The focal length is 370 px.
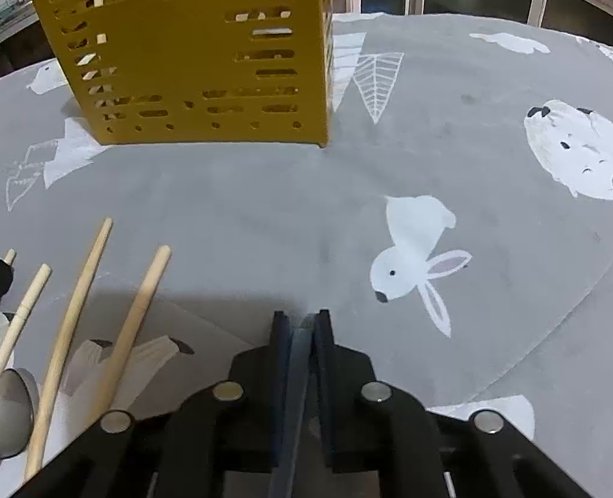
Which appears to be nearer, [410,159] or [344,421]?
[344,421]

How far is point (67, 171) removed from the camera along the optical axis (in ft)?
0.621

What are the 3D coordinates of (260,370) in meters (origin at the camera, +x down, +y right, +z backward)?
(0.032, -0.012, -0.092)

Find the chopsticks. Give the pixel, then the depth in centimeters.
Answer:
(66,340), 12.7 centimeters

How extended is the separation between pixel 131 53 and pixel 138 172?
0.065 metres

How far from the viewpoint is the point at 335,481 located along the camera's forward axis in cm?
10.0

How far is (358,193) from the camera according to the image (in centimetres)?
16.5

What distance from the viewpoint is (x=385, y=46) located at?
238 millimetres

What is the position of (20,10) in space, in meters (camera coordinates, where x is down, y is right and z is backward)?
(-0.704, -0.869, -0.675)

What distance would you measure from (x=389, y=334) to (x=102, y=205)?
0.503ft

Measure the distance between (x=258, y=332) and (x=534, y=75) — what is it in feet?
0.869

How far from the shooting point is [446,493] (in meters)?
0.051

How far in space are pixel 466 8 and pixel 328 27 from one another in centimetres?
127.4

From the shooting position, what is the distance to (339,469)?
0.070 meters

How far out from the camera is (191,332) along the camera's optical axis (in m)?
0.132

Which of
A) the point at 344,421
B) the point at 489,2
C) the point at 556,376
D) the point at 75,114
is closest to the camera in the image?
the point at 344,421

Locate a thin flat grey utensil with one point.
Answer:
(283, 459)

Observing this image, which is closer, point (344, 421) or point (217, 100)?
point (344, 421)

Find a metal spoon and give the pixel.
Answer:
(8, 415)

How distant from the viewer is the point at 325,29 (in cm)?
14.1
